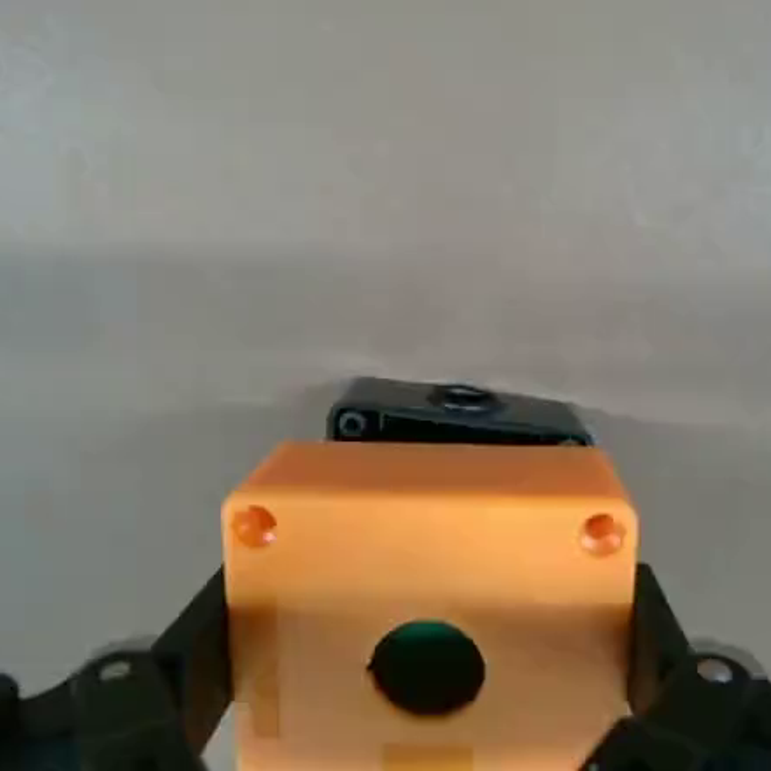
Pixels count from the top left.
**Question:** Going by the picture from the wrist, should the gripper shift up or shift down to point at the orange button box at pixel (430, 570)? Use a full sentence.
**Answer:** For the fingers to point right at the orange button box at pixel (430, 570), the wrist-cam view says move up.

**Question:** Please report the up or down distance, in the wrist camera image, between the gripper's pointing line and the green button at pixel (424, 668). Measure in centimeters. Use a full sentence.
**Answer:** The gripper's vertical error to the green button at pixel (424, 668), expressed in its own frame, is 0.6 cm down.

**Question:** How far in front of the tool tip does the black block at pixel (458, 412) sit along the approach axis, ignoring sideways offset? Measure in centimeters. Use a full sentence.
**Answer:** The gripper's remaining advance to be level with the black block at pixel (458, 412) is 3.2 cm.

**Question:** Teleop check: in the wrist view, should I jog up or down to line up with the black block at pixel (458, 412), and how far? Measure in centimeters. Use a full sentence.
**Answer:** In the end effector frame, the vertical misalignment between the approach axis and the black block at pixel (458, 412) is 3.3 cm up.

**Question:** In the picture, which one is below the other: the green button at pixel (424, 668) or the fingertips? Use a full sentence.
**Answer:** The green button at pixel (424, 668) appears below the fingertips in the picture.

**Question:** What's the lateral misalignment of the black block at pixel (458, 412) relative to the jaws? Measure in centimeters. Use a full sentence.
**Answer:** Centering the tool tip on the black block at pixel (458, 412) calls for a sideways translation of 0.3 cm right.

